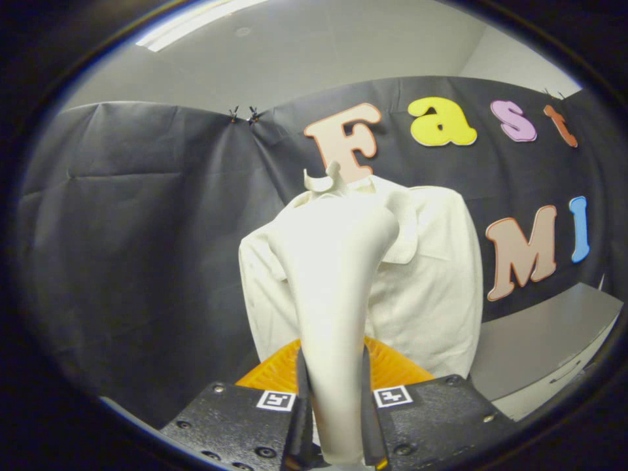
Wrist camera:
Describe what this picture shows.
A gripper holds a smooth white object in front of a white collared shirt, with a black curtain and colourful letters behind it.
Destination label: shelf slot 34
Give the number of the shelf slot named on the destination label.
34
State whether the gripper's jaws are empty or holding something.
Holding something
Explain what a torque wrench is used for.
It tightens a bolt or nut to a specific torque.
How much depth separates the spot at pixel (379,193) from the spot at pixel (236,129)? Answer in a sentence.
The additional distance from the camera to the spot at pixel (236,129), beyond the spot at pixel (379,193), is 43.3cm.
